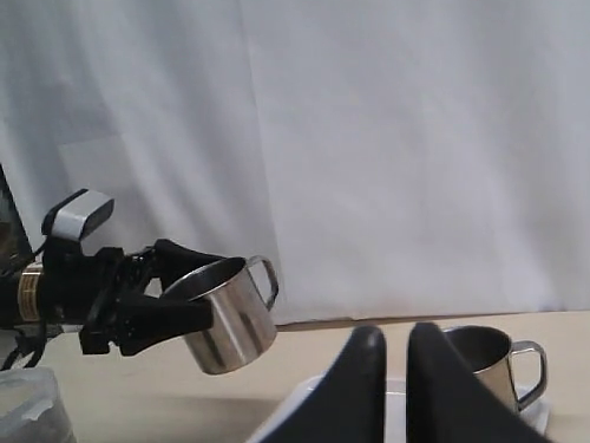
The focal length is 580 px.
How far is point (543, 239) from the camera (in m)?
0.66
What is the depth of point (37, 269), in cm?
43.7
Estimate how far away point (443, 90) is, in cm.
63.1
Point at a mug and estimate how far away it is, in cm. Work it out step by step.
Location: (486, 347)
Edges: (473, 326), (540, 393)
Apparent size = √((540 - 473)² + (393 - 326)²) = 95 px
Physical size ≈ 7.8 cm
Depth = focal length · physical size / apparent size = 580 · 7.8 / 95 = 47.6 cm
